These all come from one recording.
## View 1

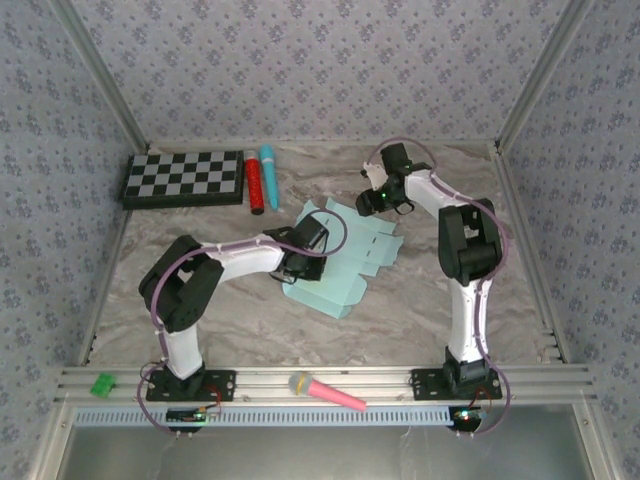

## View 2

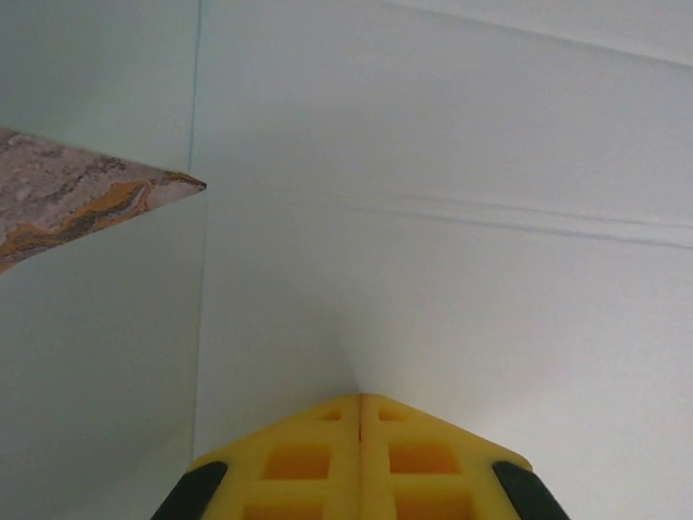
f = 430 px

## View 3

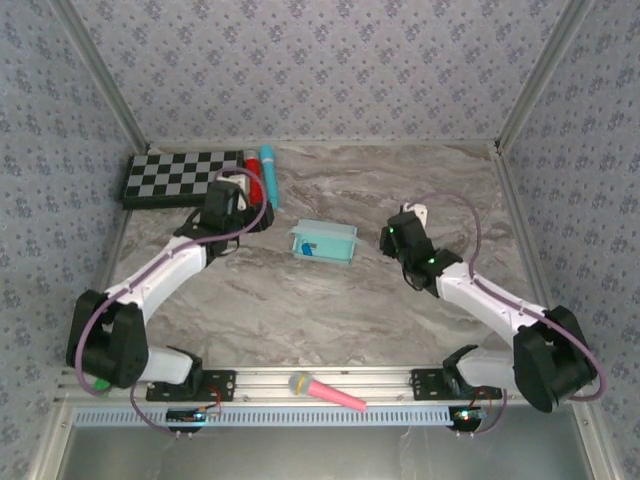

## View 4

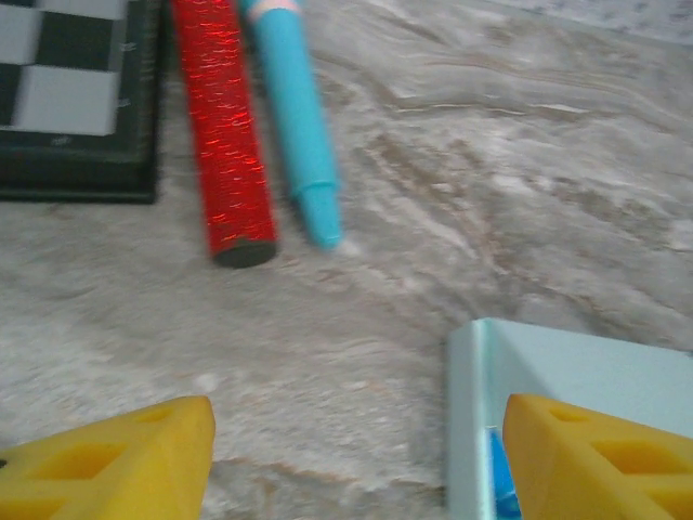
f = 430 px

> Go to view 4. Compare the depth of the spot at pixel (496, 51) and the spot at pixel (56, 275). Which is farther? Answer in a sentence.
Of the spot at pixel (496, 51) and the spot at pixel (56, 275), the one farther from the camera is the spot at pixel (496, 51).
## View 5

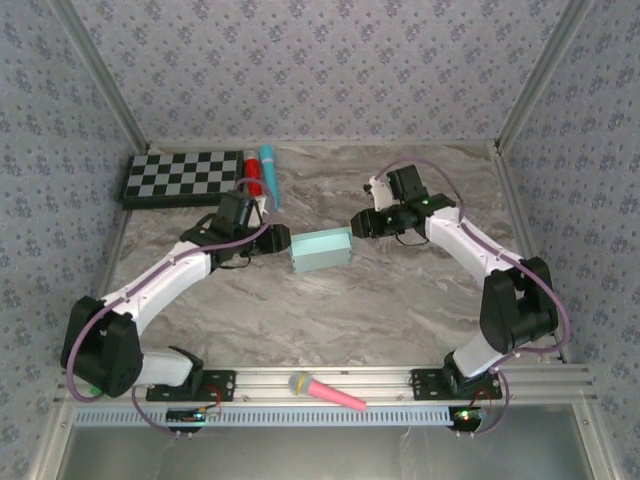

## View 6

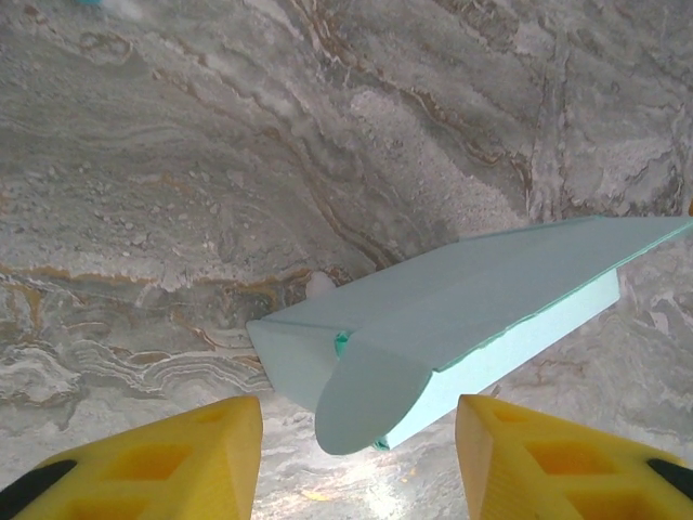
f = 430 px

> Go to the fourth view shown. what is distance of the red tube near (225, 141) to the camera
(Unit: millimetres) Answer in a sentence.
The camera's distance to the red tube near (225, 141) comes out to 240 millimetres.
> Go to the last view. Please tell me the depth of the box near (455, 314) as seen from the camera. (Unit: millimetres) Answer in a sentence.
The box near (455, 314) sits 128 millimetres from the camera.
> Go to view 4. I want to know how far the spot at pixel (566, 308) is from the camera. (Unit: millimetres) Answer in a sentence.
The camera sees the spot at pixel (566, 308) at a depth of 306 millimetres.
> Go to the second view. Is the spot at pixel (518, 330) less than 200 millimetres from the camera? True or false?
true
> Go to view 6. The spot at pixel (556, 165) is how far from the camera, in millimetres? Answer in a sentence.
The spot at pixel (556, 165) sits 357 millimetres from the camera.
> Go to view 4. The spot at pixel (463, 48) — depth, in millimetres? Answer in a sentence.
The scene depth at the spot at pixel (463, 48) is 380 millimetres.
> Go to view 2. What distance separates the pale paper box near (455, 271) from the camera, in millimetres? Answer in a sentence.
The pale paper box near (455, 271) appears at a camera distance of 94 millimetres.
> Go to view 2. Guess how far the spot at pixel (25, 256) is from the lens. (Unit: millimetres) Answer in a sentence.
The spot at pixel (25, 256) is at a depth of 79 millimetres.
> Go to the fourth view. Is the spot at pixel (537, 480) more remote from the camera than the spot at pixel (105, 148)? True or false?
false
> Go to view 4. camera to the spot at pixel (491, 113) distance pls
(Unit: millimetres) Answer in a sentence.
The z-distance from the camera to the spot at pixel (491, 113) is 359 millimetres.
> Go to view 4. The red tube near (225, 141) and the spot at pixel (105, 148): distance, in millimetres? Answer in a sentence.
The direct distance between the red tube near (225, 141) and the spot at pixel (105, 148) works out to 61 millimetres.
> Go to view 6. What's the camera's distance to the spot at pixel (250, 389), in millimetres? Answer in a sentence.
Along the camera's viewing axis, the spot at pixel (250, 389) is 218 millimetres out.
